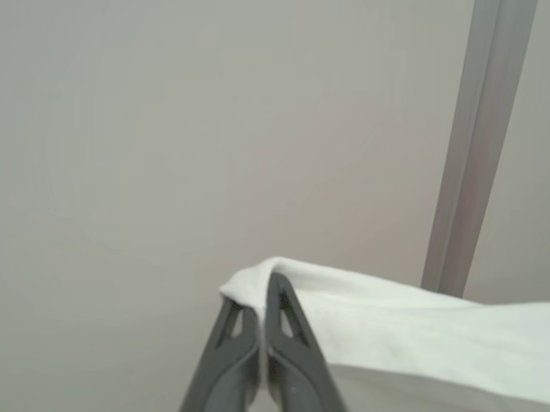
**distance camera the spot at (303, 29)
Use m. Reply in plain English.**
The spot at (303, 29) is at a depth of 0.270 meters.

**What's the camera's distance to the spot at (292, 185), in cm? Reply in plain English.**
Along the camera's viewing axis, the spot at (292, 185) is 31.3 centimeters out.

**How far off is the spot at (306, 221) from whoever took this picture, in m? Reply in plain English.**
Seen from the camera, the spot at (306, 221) lies at a depth of 0.332 meters.

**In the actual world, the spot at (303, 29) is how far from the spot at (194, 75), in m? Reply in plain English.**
A string stretched from the spot at (303, 29) to the spot at (194, 75) would measure 0.079 meters.

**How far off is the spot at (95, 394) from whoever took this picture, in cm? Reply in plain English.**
The spot at (95, 394) is at a depth of 33.5 centimeters.

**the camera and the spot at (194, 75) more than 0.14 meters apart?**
Yep.

